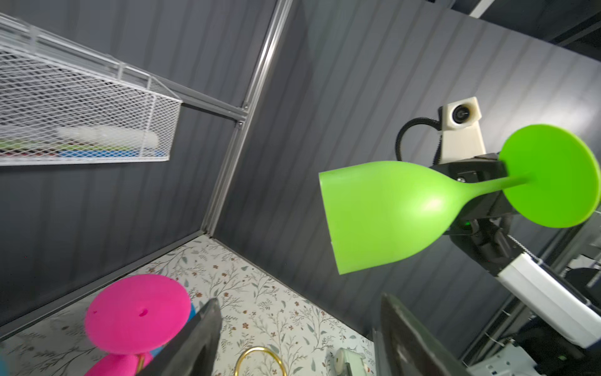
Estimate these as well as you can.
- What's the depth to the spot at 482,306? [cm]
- About 65.5 cm from the camera.
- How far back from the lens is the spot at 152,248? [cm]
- Roughly 65.2 cm.
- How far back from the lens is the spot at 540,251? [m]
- Estimated at 0.599 m.
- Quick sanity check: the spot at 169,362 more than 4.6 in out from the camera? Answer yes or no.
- No
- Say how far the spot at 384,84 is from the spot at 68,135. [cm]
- approx 70.7 cm
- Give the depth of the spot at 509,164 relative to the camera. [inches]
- It's roughly 7.2 in from the lens.
